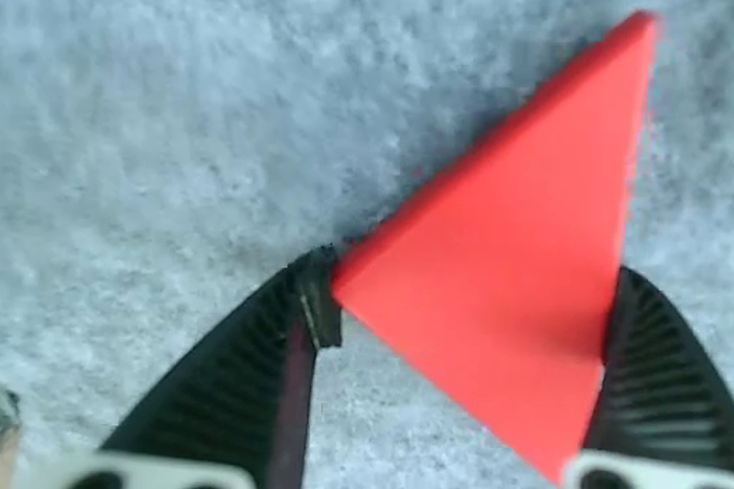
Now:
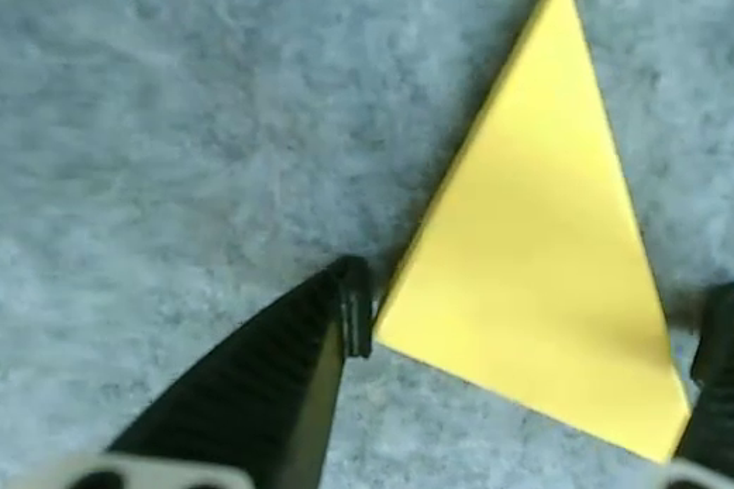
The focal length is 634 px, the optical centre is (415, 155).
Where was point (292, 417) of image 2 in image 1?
on the gripper
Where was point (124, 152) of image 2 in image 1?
out of view
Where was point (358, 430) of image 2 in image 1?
out of view
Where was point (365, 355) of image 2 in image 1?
on the gripper
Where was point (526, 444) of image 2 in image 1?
out of view
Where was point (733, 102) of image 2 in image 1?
out of view
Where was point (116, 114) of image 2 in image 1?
out of view
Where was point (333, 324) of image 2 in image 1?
on the gripper
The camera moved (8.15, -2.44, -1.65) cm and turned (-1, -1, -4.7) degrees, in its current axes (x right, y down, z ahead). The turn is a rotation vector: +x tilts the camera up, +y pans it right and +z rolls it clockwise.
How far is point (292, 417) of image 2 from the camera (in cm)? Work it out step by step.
Same point in image 1: it moves with the camera, so can't triangulate
Depth ~ 8.4 cm
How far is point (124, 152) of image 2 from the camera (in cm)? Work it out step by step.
Same point in image 1: out of view, so can't triangulate
Depth ~ 10.9 cm
